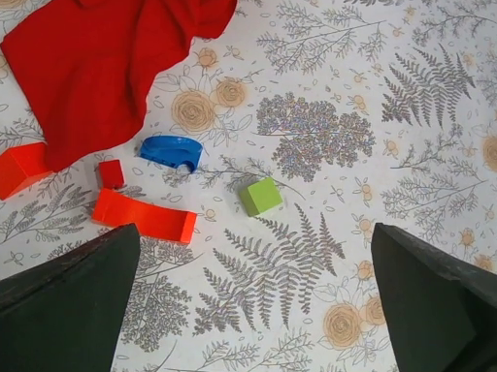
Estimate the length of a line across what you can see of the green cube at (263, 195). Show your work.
Real size ~ 3.5 cm
Edge pixels: (242, 206), (278, 188)
Size in pixels = sqrt((278 - 242)**2 + (206 - 188)**2) = 40 px
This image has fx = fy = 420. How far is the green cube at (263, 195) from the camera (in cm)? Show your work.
Distance from the camera = focal length * real size / size in pixels = 420 * 3.5 / 40 = 36.8 cm
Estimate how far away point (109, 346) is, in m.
0.12
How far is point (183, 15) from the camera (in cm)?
34.7
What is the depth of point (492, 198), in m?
0.48
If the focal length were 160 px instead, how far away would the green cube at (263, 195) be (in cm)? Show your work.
Distance from the camera = focal length * real size / size in pixels = 160 * 3.5 / 40 = 14.0 cm
